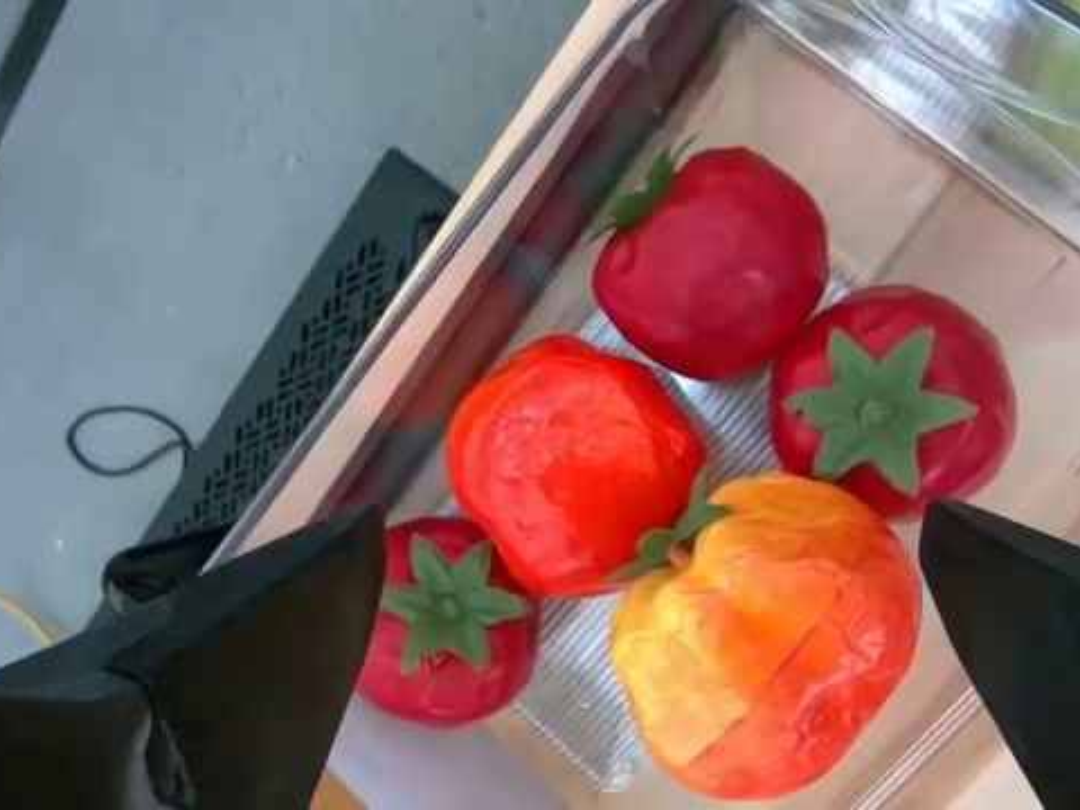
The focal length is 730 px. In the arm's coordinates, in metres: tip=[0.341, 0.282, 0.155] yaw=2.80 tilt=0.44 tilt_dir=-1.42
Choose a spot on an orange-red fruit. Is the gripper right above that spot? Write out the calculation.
Orange-red fruit: at (775, 642)
Spot straight below the gripper: (695, 497)
Offset right in the image: about 0.019 m
Offset up in the image: about -0.028 m
Image right, in the arm's axes = (cos(yaw), sin(yaw)) = (cos(2.80), sin(2.80)) = (-0.942, 0.335)
Image up, in the arm's axes = (-sin(yaw), cos(yaw)) = (-0.335, -0.942)
Move = offset right * image right + offset up * image up = 0.019 * (-0.942, 0.335) + (-0.028) * (-0.335, -0.942) = (-0.009, 0.033) m
Goal = tip + move = (0.341, 0.282) + (-0.009, 0.033) = (0.332, 0.315) m
Length of the move = sqrt((-0.009)^2 + 0.033^2) = 0.034 m
Lined up (within 0.02 m)? 0.034 >= 0.02, so no
